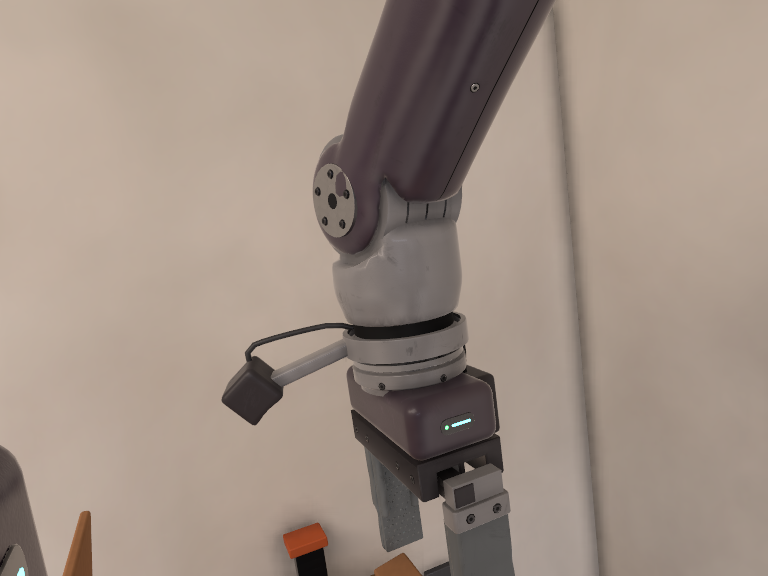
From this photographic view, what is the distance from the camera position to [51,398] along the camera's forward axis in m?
0.653

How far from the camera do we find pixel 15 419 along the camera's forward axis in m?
0.641

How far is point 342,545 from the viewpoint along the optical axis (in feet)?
2.686

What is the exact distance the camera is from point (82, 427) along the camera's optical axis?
669 millimetres

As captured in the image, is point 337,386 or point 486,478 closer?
point 486,478

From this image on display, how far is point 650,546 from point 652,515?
61 mm

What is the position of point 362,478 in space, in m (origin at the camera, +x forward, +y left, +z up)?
(0.822, 0.033, -0.290)

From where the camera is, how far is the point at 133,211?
671mm

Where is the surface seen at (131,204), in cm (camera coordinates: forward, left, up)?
(66.9, 31.3, 10.4)

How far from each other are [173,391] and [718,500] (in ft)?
2.525

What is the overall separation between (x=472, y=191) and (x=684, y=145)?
296 mm

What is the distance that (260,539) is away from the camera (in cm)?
76.8

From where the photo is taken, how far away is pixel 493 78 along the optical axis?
220 mm

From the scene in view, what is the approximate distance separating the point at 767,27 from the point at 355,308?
62.3cm

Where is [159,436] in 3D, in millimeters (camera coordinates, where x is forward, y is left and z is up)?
(704, 293, -194)

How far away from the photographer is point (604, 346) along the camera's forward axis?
0.915 metres

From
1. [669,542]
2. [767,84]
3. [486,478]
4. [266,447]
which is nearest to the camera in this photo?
[486,478]

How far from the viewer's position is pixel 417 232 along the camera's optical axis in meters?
0.263

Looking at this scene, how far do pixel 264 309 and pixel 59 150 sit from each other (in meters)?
0.309

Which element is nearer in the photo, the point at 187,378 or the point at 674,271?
the point at 187,378

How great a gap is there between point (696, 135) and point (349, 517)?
28.42 inches

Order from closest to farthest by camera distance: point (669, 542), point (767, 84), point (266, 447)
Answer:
point (767, 84) < point (266, 447) < point (669, 542)

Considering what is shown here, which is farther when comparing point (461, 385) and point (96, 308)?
point (96, 308)
